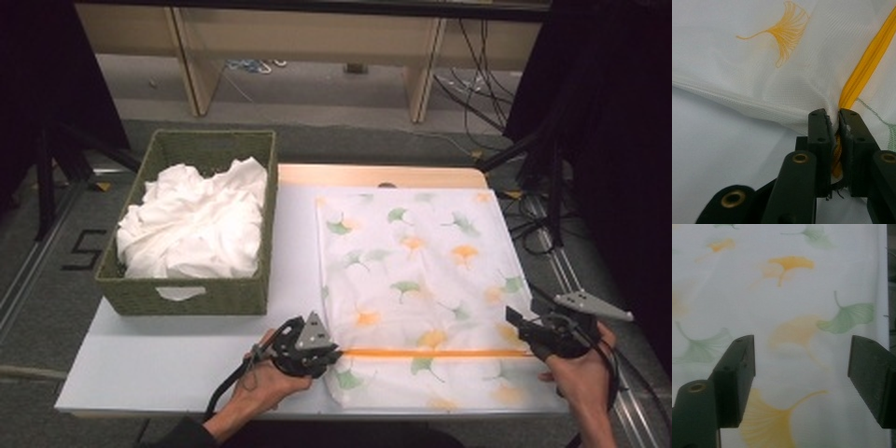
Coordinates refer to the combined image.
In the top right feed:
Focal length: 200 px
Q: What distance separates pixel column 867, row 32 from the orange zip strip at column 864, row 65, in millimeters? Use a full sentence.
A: A straight line from pixel column 867, row 32 to the orange zip strip at column 864, row 65 would be 36 mm long.
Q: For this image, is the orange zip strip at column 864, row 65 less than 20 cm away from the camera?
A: Yes
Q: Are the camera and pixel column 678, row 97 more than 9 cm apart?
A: Yes
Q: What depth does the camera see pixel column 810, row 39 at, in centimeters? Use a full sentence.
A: The distance between the lens and pixel column 810, row 39 is 15.1 cm.
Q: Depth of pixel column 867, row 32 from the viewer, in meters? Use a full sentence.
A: From where the picture was taken, pixel column 867, row 32 is about 0.150 m away.
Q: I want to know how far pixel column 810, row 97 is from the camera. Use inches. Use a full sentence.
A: The distance from the camera to pixel column 810, row 97 is 4.5 in.
